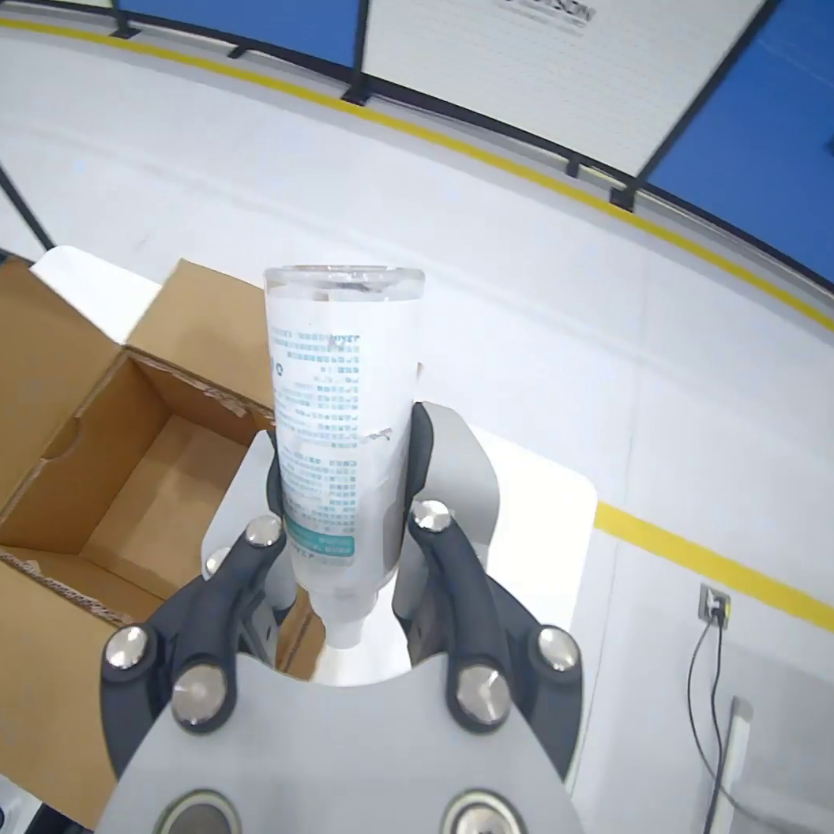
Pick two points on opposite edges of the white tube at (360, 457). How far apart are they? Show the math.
Real size ≈ 3.5 cm
Opposite edges: (279, 457), (406, 457)
Size in the image = 406 − 279 = 127 px
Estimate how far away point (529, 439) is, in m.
1.288
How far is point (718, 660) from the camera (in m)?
1.064
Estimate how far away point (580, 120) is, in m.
1.673
